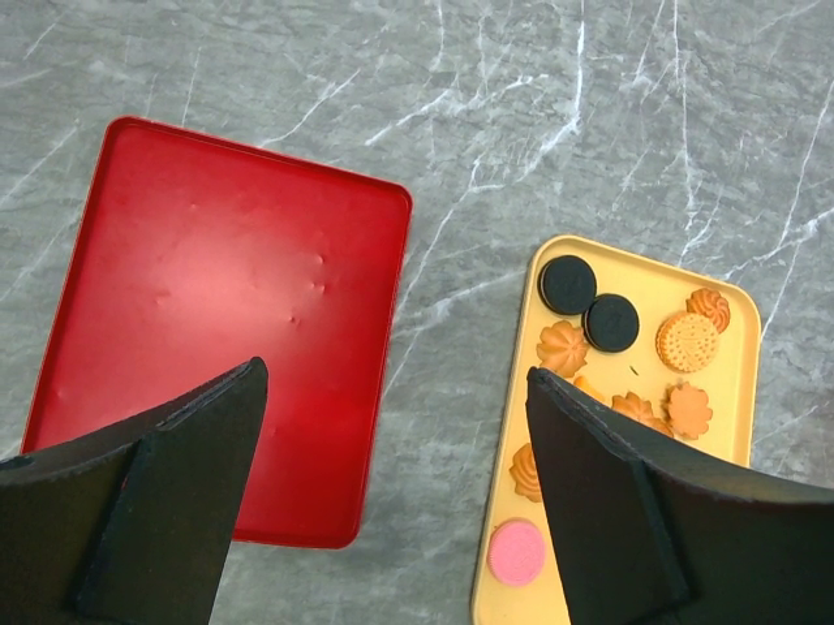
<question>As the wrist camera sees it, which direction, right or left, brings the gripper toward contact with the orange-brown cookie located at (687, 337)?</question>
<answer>right</answer>
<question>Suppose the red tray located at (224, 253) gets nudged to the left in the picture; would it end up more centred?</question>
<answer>no</answer>
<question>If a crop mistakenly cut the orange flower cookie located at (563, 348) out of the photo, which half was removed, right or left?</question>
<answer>right</answer>
